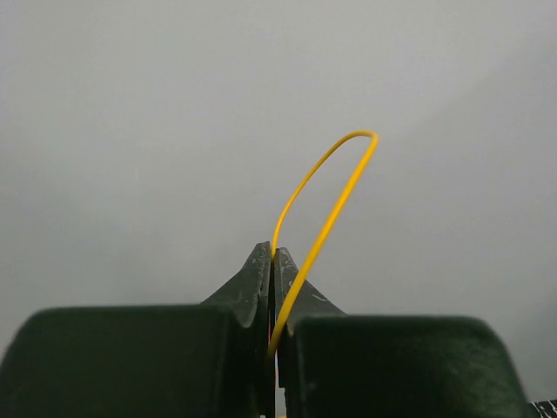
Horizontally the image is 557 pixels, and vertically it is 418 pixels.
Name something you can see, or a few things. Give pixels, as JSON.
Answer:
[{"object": "yellow cable", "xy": [352, 185]}]

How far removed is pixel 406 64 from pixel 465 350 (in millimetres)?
265

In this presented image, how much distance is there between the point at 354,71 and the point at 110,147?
186mm

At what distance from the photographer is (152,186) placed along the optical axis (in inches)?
10.48

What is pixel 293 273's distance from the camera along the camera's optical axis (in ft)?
0.38

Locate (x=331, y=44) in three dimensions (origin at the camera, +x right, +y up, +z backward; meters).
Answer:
(0.036, 0.117, -0.236)

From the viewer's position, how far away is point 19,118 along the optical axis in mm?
225

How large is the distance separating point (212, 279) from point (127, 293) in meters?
0.08

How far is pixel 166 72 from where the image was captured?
22.6cm

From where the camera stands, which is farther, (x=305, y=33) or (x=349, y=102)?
(x=349, y=102)

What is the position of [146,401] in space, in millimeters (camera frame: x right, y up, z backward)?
(-14, -20, -35)

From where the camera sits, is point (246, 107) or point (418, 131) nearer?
point (246, 107)

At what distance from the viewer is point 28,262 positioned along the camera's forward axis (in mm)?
282

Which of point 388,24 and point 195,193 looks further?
point 195,193

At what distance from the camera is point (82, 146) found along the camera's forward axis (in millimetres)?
241

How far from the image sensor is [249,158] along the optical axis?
26.8 cm

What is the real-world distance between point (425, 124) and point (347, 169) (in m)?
0.07

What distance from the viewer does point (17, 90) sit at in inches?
8.51
